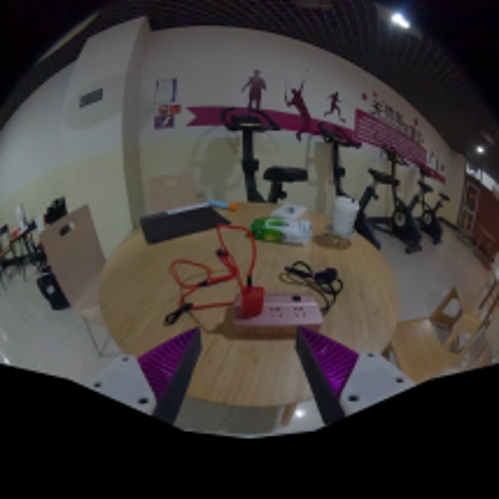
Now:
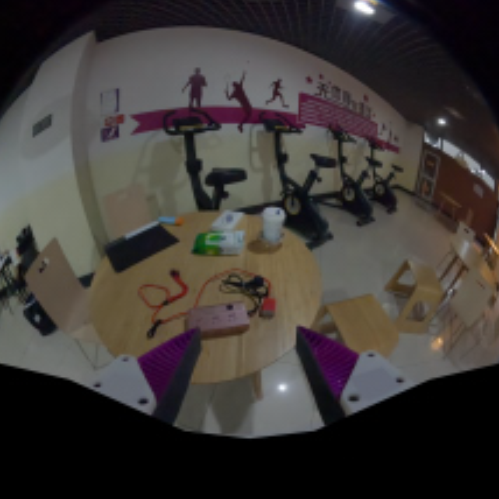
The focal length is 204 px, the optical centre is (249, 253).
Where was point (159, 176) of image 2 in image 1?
[212, 173]
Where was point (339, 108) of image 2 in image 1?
[392, 129]
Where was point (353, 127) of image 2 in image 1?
[405, 150]
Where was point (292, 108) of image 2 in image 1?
[349, 123]
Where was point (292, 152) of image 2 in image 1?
[348, 169]
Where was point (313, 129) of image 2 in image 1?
[368, 148]
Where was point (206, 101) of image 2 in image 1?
[265, 104]
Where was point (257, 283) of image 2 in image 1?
[330, 275]
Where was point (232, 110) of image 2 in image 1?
[290, 117]
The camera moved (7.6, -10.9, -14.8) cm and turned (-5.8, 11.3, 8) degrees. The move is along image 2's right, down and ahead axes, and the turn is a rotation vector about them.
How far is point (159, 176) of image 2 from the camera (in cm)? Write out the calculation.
In image 1: (212, 173)
Lens distortion: too large to triangulate
Depth by eye ≈ 196.2 cm
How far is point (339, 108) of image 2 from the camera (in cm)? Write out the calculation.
In image 1: (392, 129)
Lens distortion: too large to triangulate
Depth by eye ≈ 254.4 cm
